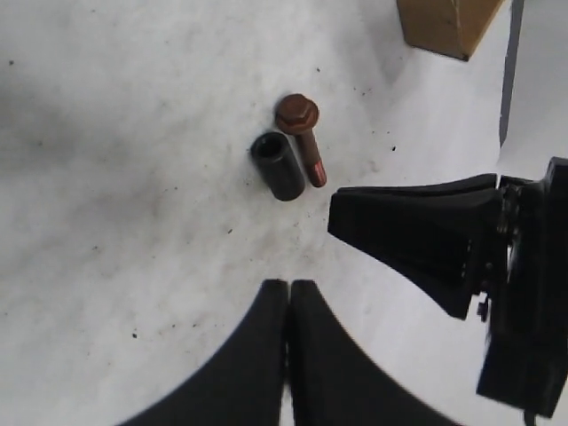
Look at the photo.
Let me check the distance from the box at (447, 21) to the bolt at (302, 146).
About 113 millimetres.
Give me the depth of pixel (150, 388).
About 210 millimetres.
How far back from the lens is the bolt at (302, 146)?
About 220 millimetres.
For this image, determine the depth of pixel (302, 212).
About 267 millimetres.
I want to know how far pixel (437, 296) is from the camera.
About 190 millimetres.
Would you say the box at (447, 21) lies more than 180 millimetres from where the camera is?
Yes.
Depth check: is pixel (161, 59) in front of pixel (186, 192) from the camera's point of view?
Yes.
